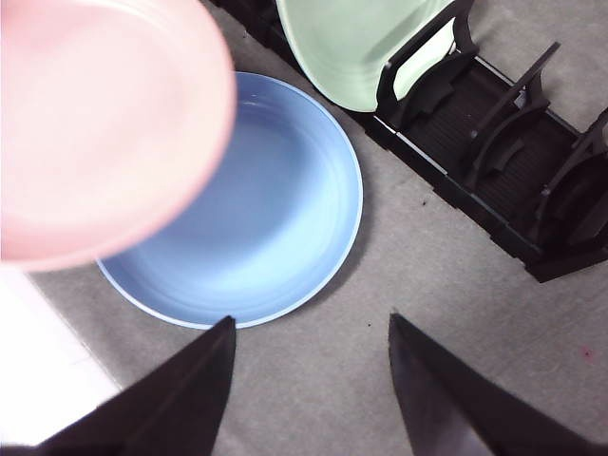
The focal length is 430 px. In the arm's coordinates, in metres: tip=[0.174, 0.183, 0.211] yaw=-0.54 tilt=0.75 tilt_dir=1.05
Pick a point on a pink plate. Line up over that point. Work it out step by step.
Pink plate: pixel (119, 95)
Where the gripper would land: (314, 368)
Offset right in the image ≈ -0.125 m
Offset up in the image ≈ 0.160 m
Image right, in the arm's axes = (cos(yaw), sin(yaw)) = (cos(-0.54), sin(-0.54)) = (0.858, -0.514)
Image up, in the arm's axes = (-sin(yaw), cos(yaw)) = (0.514, 0.858)
Move = offset right × image right + offset up × image up = -0.125 × (0.858, -0.514) + 0.160 × (0.514, 0.858) = (-0.025, 0.202) m
New position = tip + move = (0.174, 0.183) + (-0.025, 0.202) = (0.149, 0.385) m
Length of the move = √((-0.025)² + 0.202²) = 0.204 m
Already lined up (within 0.02 m)? 0.204 ≥ 0.02, so no
